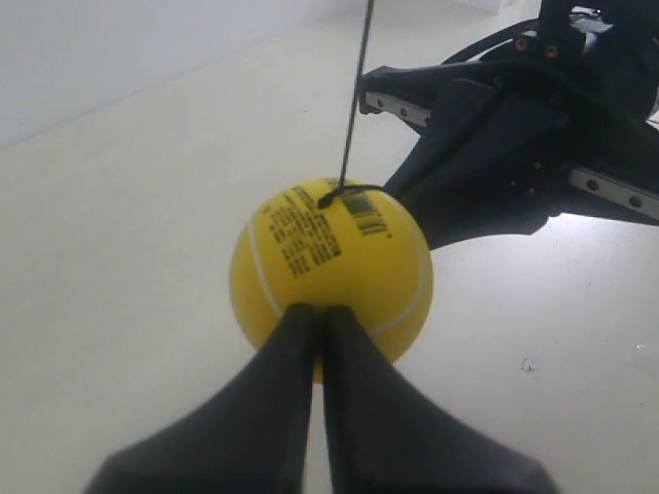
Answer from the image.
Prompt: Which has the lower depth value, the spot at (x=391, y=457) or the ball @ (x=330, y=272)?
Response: The spot at (x=391, y=457)

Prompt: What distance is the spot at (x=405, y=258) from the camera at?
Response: 14 cm

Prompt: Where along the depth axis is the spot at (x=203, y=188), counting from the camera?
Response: 47 cm

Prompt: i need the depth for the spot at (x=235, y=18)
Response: 73 cm

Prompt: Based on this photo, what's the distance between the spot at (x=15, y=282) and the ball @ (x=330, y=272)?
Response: 32 cm

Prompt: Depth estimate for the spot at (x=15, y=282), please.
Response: 36 cm

